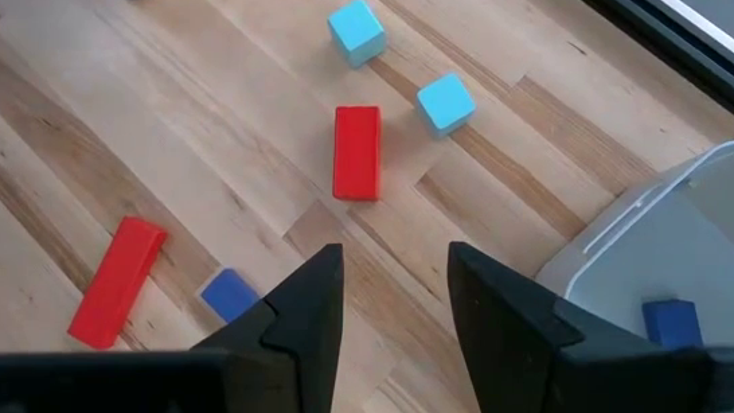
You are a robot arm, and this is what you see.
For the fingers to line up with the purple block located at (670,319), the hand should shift 18.5 centimeters right.
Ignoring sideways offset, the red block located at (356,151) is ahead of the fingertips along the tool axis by 18.0 centimeters.
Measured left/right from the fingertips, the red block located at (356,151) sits 1.3 centimeters left.
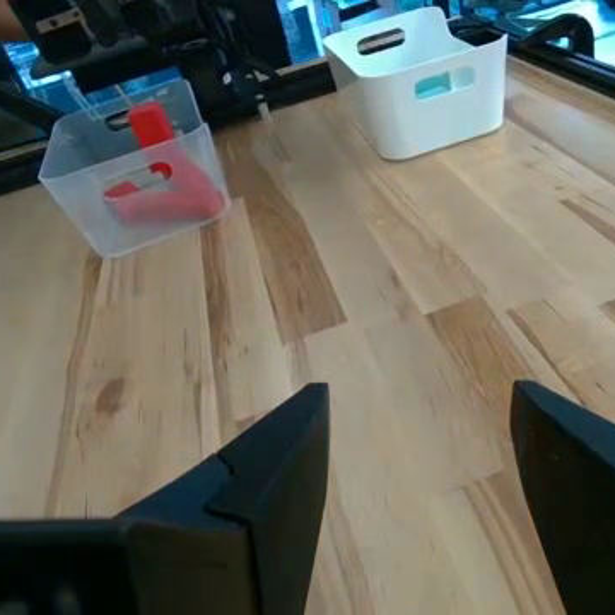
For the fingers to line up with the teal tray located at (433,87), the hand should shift 3.9 centimeters right.
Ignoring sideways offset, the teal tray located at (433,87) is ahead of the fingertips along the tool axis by 42.5 centimeters.
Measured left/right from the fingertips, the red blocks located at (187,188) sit 17.2 centimeters left.
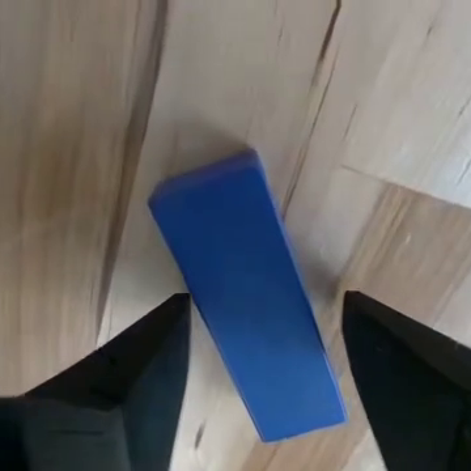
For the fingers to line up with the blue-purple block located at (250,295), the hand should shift 0.6 centimeters left.
